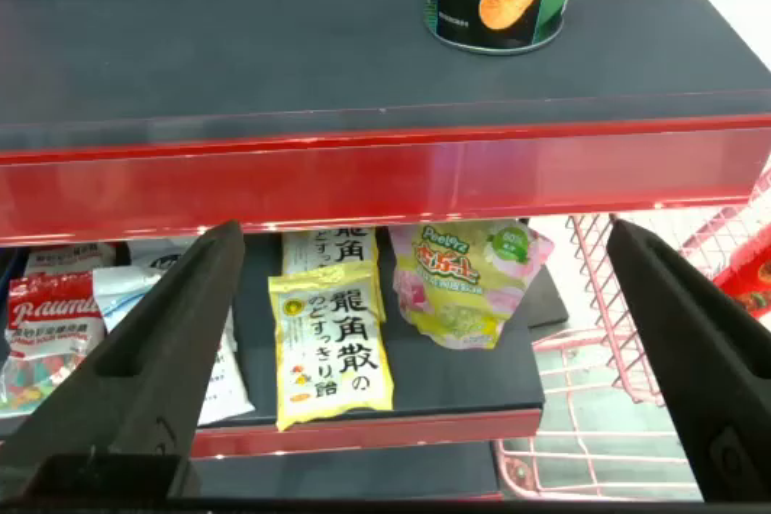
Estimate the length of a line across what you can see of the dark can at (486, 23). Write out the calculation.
Physical size ≈ 5.7 cm
Edges: (426, 23), (561, 23)
Size in the image = 561 − 426 = 135 px
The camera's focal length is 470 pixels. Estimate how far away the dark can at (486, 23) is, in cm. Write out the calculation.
Depth = focal length × physical size / size in the image = 470 × 5.7 / 135 = 19.8 cm
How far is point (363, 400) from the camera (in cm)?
50.8
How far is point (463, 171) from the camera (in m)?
0.188
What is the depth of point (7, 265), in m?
0.622
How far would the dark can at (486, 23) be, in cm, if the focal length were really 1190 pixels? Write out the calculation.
Depth = focal length × physical size / size in the image = 1190 × 5.7 / 135 = 50.2 cm
